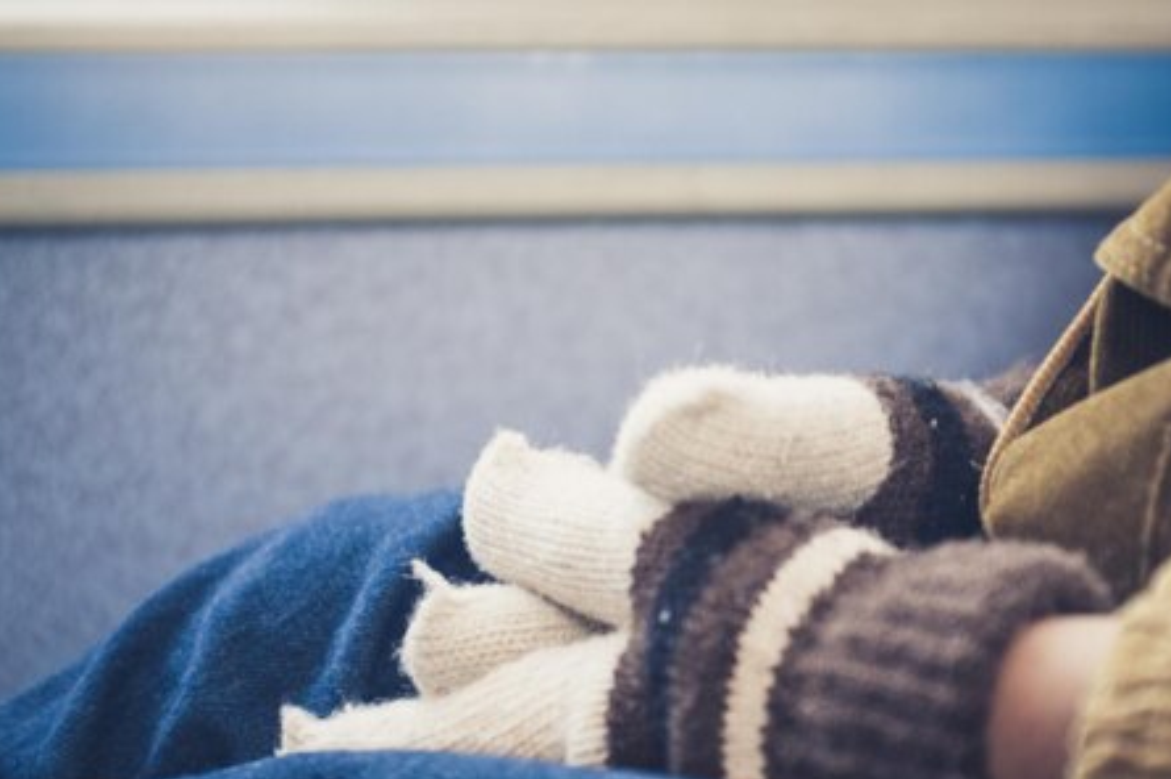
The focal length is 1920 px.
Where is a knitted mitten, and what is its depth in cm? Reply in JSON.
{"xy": [735, 643], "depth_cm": 44.9}
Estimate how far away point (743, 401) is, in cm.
50.4
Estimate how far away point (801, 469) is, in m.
0.51
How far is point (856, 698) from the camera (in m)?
0.42
